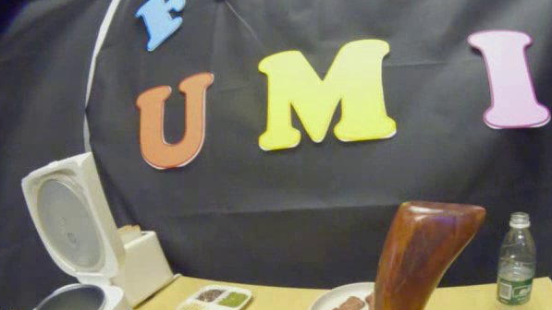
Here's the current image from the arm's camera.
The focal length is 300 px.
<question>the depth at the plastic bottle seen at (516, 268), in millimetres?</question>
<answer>Roughly 301 millimetres.</answer>
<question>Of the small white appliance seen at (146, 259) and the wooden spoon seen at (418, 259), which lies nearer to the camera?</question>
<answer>The wooden spoon is closest.</answer>
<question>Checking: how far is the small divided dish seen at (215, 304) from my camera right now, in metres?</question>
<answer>Looks like 0.612 metres.</answer>
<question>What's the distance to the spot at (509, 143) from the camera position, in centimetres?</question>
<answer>56.5 centimetres or so.</answer>
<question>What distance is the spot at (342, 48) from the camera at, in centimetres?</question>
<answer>Approximately 75.4 centimetres.</answer>
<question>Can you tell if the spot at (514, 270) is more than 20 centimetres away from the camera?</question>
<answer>Yes</answer>
